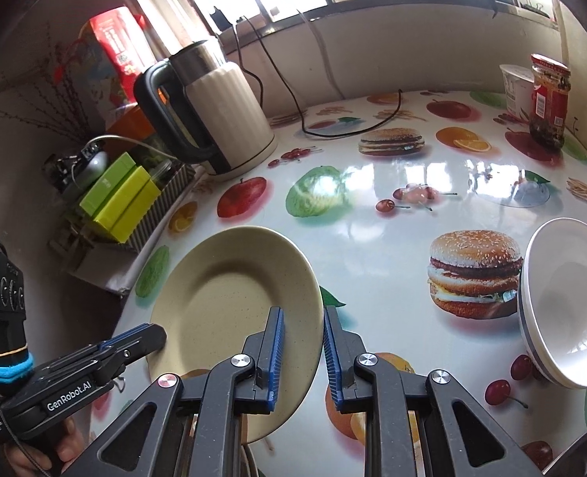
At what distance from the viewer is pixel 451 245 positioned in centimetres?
17.4

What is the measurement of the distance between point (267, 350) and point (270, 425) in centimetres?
4.7

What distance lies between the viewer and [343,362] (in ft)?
0.25

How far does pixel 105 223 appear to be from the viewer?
0.36m

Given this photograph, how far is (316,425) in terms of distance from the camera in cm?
12.9

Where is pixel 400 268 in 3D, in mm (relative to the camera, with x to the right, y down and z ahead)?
(87, 24, 182)

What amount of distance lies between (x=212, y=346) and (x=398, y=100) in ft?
1.60

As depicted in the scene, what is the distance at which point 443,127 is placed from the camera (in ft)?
0.92

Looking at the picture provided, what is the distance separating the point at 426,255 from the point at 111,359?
9.54 inches

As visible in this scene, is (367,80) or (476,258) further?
(367,80)

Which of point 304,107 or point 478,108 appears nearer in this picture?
point 478,108

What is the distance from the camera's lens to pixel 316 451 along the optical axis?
0.12 m

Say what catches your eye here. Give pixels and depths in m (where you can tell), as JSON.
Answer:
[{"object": "beige plate", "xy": [230, 298], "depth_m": 0.155}, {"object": "cream kettle", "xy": [221, 114], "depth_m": 0.317}, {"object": "red jar", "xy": [549, 98]}]

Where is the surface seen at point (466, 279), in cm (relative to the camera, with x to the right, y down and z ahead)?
(13.5, 3.0, 15.1)

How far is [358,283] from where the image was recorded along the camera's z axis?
189mm

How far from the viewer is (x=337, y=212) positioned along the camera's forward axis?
0.25m

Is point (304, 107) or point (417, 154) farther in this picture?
point (304, 107)

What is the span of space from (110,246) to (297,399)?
0.56 metres
